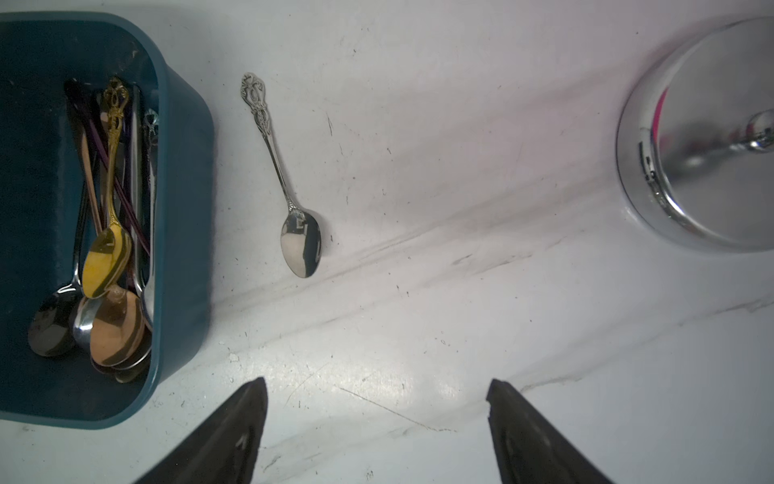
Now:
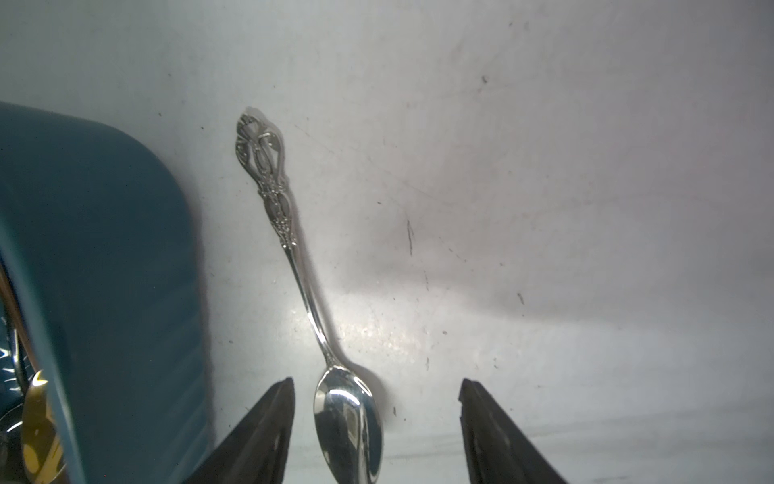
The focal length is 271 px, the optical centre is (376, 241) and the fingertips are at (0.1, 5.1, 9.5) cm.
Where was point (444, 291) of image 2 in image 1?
[350, 153]
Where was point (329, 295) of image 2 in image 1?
[289, 167]
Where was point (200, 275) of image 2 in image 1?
[214, 166]
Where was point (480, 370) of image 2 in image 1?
[376, 198]
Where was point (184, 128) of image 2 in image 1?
[213, 85]
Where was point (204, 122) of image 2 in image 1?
[224, 82]
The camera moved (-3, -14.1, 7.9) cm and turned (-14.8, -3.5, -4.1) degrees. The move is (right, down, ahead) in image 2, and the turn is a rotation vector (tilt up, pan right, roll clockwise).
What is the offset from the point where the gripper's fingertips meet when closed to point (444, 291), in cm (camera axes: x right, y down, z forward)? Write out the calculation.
Match in image 1: (350, 153)
Lens distortion: small
Corrected for the turn = (350, 153) rotated by (14.8, 3.5, 4.1) degrees = (374, 66)
Shift in y = 66 - 291 = -225 px
Pixels from centre = 66 - 241 = -175 px
Depth = (focal length × move down - pixels from centre × move ahead) / shift = (271 × (-14.1) - (-175) × 7.9) / (-225) = (-3821.1 - (-1382.5)) / (-225) = -2438.6 / (-225) = 10.8 cm
Right of the camera = (x - centre x) × depth / focal length = (444 - 376) × 10.8 / 271 = 2.7 cm
Down from the camera = (y - centre y) × depth / focal length = (291 - 241) × 10.8 / 271 = 2.0 cm
Offset = (right, down, depth) - fingertips = (2.7, 2.0, 10.8) - (0.1, 5.1, 9.5) = (2.6, -3.1, 1.3) cm
Would closing now pinch that exact spot? no
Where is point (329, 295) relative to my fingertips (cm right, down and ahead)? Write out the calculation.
Match in image 1: (289, 167)
Lens distortion: small
Corrected for the turn = (289, 167) rotated by (14.8, 3.5, 4.1) degrees = (307, 80)
Shift in y = 80 - 295 = -215 px
Pixels from centre = 80 - 241 = -161 px
Depth = (focal length × move down - pixels from centre × move ahead) / shift = (271 × (-14.1) - (-161) × 7.9) / (-215) = (-3821.1 - (-1271.9)) / (-215) = -2549.2 / (-215) = 11.9 cm
Right of the camera ≈ -2.1 cm
Down from the camera ≈ 2.2 cm
Offset = (right, down, depth) - fingertips = (-2.1, 2.2, 11.9) - (0.1, 5.1, 9.5) = (-2.2, -2.9, 2.4) cm
Would closing now pinch that exact spot? no
